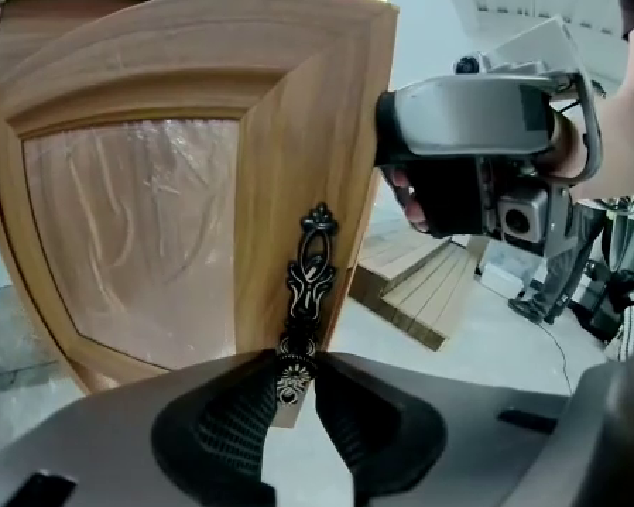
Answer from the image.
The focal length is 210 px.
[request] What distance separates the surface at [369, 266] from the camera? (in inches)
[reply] Close to 40.3 inches.
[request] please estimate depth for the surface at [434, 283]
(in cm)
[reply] Close to 122.8 centimeters.
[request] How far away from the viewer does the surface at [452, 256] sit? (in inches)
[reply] The depth is 71.4 inches.
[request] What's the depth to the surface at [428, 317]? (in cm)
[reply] Around 91.2 centimeters.
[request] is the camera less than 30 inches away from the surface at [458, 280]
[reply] no
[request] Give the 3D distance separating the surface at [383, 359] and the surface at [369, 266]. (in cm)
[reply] 42.5 centimeters or so.
